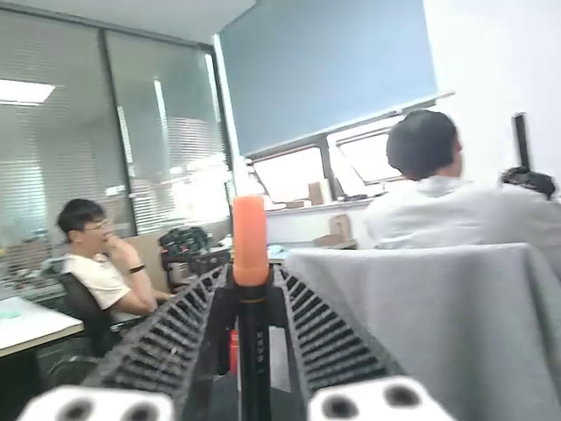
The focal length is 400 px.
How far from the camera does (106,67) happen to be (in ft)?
9.16

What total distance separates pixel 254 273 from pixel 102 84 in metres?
3.01

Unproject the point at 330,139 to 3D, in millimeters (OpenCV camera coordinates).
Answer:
(356, -425, 2579)

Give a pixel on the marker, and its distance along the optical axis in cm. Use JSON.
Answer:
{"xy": [250, 251], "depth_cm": 12.8}

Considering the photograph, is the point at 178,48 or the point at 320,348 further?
the point at 178,48

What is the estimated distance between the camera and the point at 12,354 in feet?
4.03

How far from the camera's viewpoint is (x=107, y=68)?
279.4cm

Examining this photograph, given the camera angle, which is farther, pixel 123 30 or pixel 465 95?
pixel 123 30

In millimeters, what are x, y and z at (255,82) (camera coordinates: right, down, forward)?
(-146, -915, 2953)

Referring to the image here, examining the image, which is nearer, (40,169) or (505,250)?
(505,250)

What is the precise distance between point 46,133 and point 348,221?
1957 mm

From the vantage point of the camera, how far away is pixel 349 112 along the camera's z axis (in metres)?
2.48

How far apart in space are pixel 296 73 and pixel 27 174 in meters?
1.80

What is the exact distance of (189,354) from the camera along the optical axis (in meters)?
0.09

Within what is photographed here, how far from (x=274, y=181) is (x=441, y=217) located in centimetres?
212.0

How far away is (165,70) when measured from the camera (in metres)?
3.06

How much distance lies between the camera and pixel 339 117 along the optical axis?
252.0cm

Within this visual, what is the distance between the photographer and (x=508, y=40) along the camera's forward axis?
190.1cm
